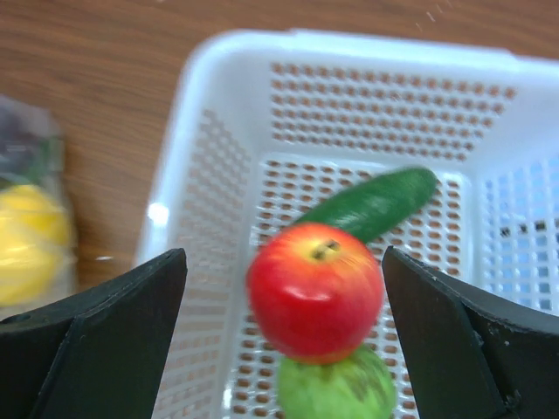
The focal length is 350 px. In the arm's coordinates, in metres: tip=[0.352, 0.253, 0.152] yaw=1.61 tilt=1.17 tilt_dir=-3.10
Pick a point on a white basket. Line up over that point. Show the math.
White basket: at (218, 105)
Going straight down, the gripper lands at: (285, 271)
Error right in the picture: about -0.045 m
Error up in the picture: about 0.112 m
Picture right, in the arm's axes = (cos(yaw), sin(yaw)) = (cos(1.61), sin(1.61)) = (-0.039, 0.999)
Picture up, in the arm's axes = (-sin(yaw), cos(yaw)) = (-0.999, -0.039)
Move = error right * picture right + error up * picture up = -0.045 * (-0.039, 0.999) + 0.112 * (-0.999, -0.039) = (-0.110, -0.049) m
Target = tip + move = (0.352, 0.253) + (-0.110, -0.049) = (0.242, 0.204) m
Length of the move = sqrt((-0.110)^2 + (-0.049)^2) = 0.120 m
Lined up before moving (within 0.02 m)? 0.120 >= 0.02, so no
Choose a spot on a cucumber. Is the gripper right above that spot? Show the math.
Cucumber: at (376, 202)
Going straight down, the gripper lands at: (285, 271)
Error right in the picture: about 0.066 m
Error up in the picture: about 0.055 m
Picture right, in the arm's axes = (cos(yaw), sin(yaw)) = (cos(1.61), sin(1.61)) = (-0.039, 0.999)
Picture up, in the arm's axes = (-sin(yaw), cos(yaw)) = (-0.999, -0.039)
Move = error right * picture right + error up * picture up = 0.066 * (-0.039, 0.999) + 0.055 * (-0.999, -0.039) = (-0.058, 0.064) m
Target = tip + move = (0.352, 0.253) + (-0.058, 0.064) = (0.294, 0.317) m
Length of the move = sqrt((-0.058)^2 + 0.064^2) = 0.086 m
Lined up (within 0.02 m)? 0.086 >= 0.02, so no
